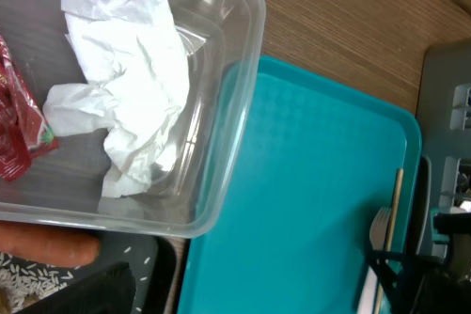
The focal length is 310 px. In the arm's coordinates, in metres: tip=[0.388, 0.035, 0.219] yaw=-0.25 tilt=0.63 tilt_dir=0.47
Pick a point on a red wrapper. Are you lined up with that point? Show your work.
Red wrapper: pixel (17, 139)
Going straight down, the gripper lands at: (166, 193)
Offset right in the picture ≈ -0.104 m
Offset up in the picture ≈ 0.047 m
Picture right, in the arm's axes = (cos(yaw), sin(yaw)) = (cos(-0.25), sin(-0.25)) = (0.969, -0.247)
Picture up, in the arm's axes = (-sin(yaw), cos(yaw)) = (0.247, 0.969)
Move = offset right × picture right + offset up × picture up = -0.104 × (0.969, -0.247) + 0.047 × (0.247, 0.969) = (-0.089, 0.071) m
Goal = tip + move = (0.388, 0.035) + (-0.089, 0.071) = (0.299, 0.106) m
Length of the move = √((-0.089)² + 0.071²) = 0.114 m
Lined up (within 0.02 m)? 0.114 ≥ 0.02, so no
